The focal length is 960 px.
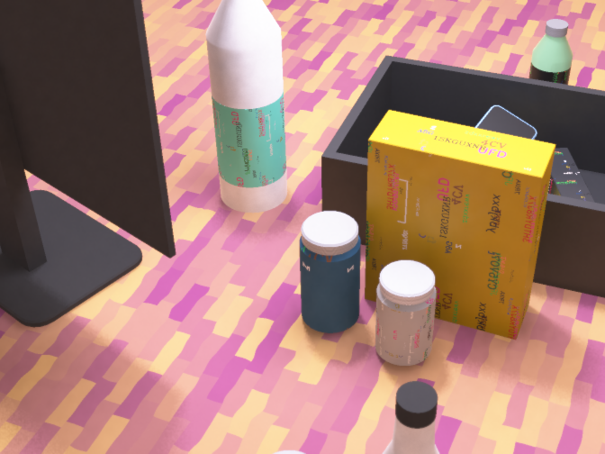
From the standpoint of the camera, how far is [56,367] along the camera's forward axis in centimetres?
103.5

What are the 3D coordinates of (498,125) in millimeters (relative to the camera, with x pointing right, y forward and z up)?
(252, 1233, 131)

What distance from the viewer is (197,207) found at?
1.251 metres

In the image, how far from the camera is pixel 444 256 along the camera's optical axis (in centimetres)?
101.9

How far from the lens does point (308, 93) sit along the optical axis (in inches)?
57.97

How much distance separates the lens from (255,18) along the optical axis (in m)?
1.093

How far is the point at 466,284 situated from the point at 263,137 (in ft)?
1.038

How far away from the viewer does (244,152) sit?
3.877 feet

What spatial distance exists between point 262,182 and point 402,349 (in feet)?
1.054

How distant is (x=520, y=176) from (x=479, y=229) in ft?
0.272

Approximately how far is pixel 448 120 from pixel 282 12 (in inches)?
19.53

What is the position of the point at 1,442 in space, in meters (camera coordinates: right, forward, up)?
(-0.297, 0.956, -0.213)

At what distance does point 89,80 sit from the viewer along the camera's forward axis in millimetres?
889

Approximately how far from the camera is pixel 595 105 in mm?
1230

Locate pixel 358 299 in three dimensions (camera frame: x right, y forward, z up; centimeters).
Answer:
(6.2, 105.5, -8.0)

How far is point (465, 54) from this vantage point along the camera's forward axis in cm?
155.9

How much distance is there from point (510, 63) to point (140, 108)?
84.5cm
